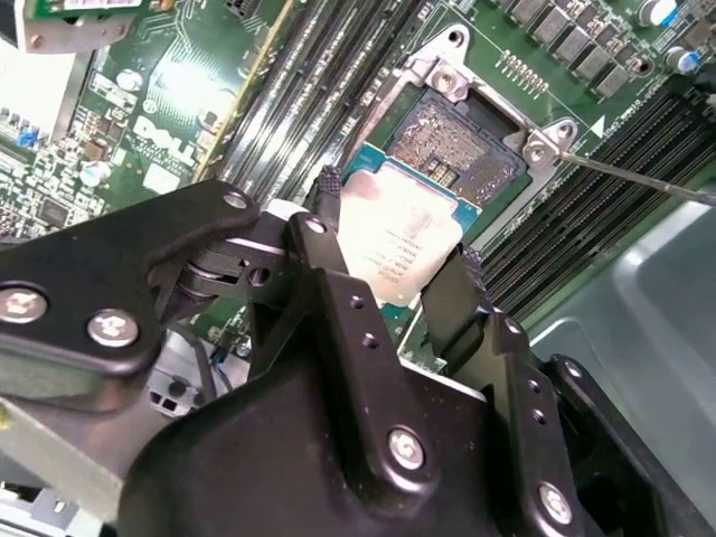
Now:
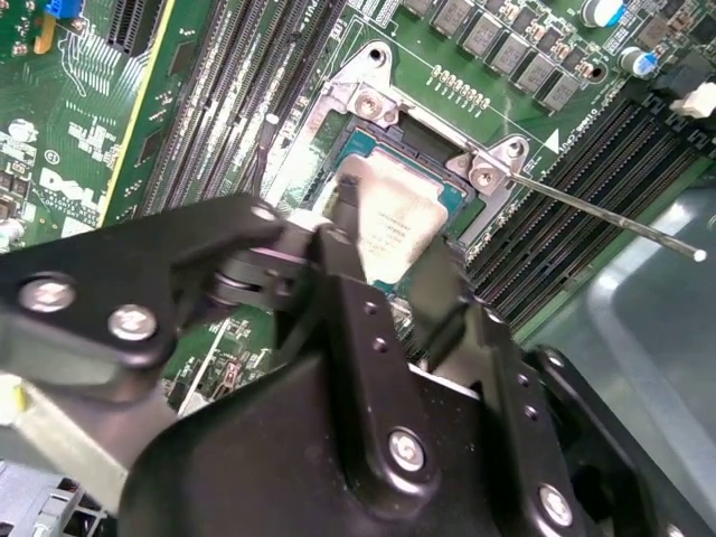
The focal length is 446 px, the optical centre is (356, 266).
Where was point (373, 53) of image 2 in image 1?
[451, 34]
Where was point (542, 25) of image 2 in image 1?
[602, 21]
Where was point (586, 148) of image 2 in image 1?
[627, 134]
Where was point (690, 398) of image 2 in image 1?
[707, 353]
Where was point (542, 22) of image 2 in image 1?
[602, 19]
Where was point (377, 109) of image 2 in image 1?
[452, 84]
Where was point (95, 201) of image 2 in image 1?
[181, 151]
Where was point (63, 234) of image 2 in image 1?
[145, 180]
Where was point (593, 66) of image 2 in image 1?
[642, 61]
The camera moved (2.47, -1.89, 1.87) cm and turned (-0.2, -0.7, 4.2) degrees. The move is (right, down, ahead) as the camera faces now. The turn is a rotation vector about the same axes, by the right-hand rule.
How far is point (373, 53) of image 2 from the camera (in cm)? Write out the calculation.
Match in image 1: (451, 34)
Lens distortion: small
With the camera's turn undone = (451, 34) rotated by (0.2, 0.7, -4.2) degrees = (439, 25)
Disparity in x = 439 - 373 = 66 px
Pixels from centre = 439 - 356 = 83 px
Depth = (focal length * move right - pixels from centre * move ahead) / disparity = (446 * 2.47 - 83 * 1.87) / 66 = (1101.62 - 155.21) / 66 = 946.41 / 66 = 14.3 cm
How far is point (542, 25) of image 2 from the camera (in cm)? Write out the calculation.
Match in image 1: (602, 21)
Lens distortion: small
With the camera's turn undone = (602, 21) rotated by (0.2, 0.7, -4.2) degrees = (591, 0)
Disparity in x = 591 - 542 = 49 px
Pixels from centre = 591 - 356 = 235 px
Depth = (focal length * move right - pixels from centre * move ahead) / disparity = (446 * 2.47 - 235 * 1.87) / 49 = (1101.62 - 439.45) / 49 = 662.17 / 49 = 13.5 cm
